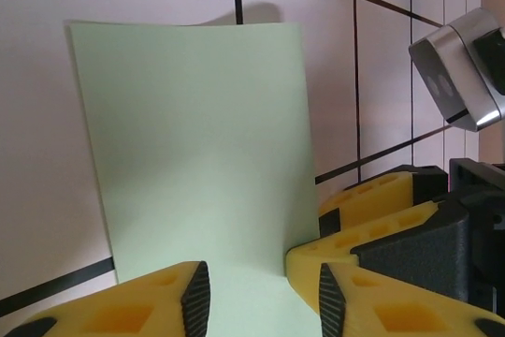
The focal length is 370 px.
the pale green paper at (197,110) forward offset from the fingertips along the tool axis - 4.9 cm
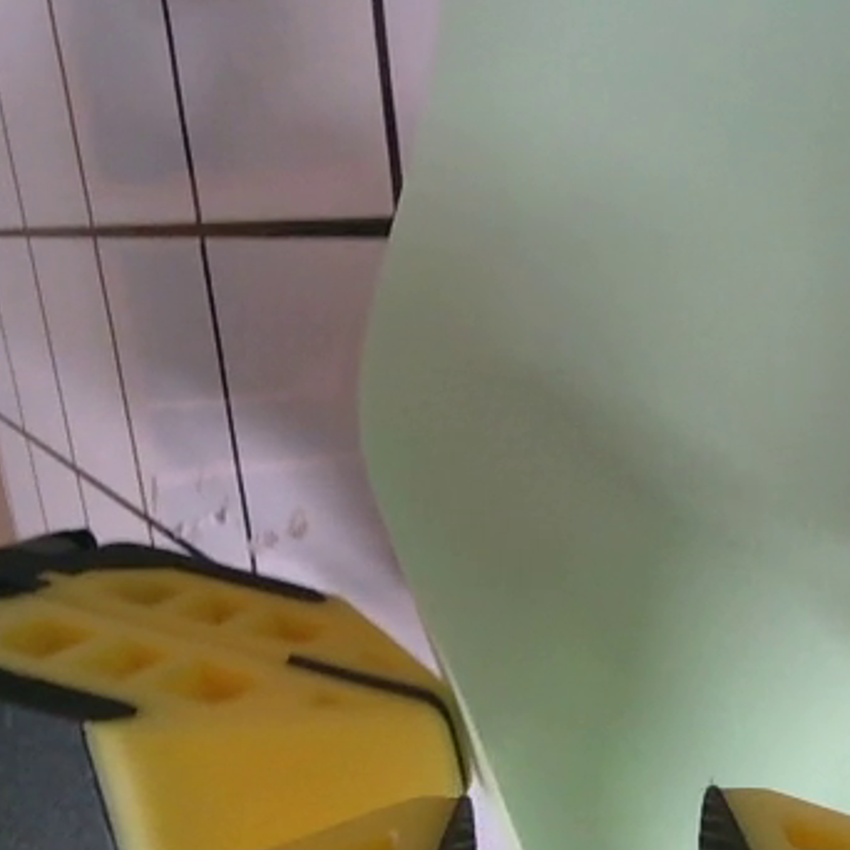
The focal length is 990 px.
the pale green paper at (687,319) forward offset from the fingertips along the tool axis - 5.2 cm
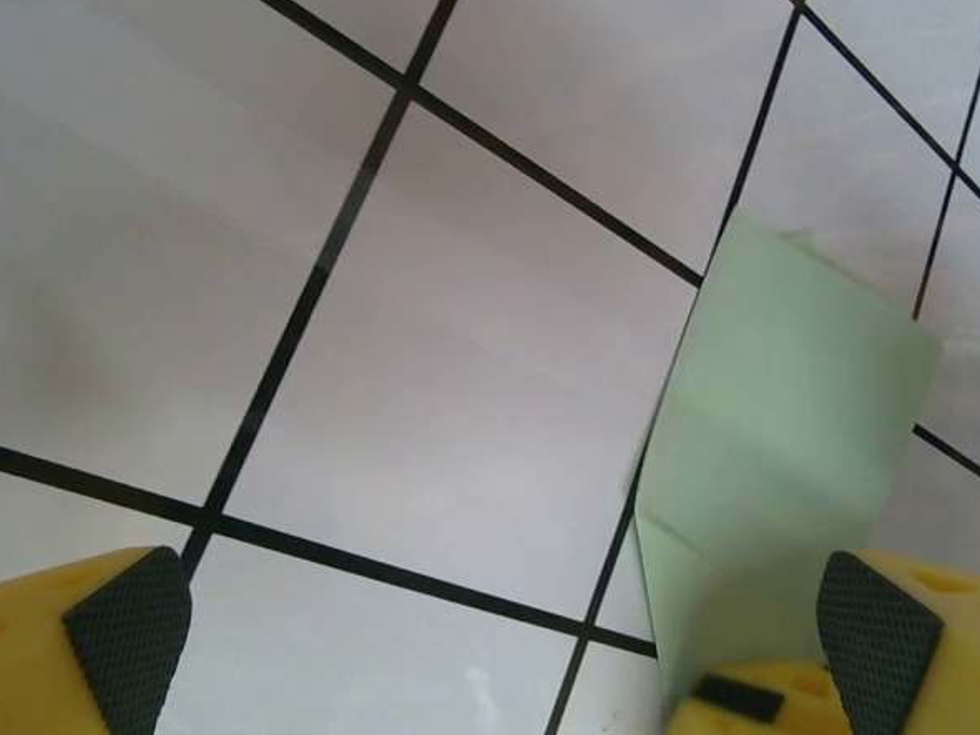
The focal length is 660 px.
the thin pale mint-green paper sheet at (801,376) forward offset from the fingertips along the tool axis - 11.4 cm
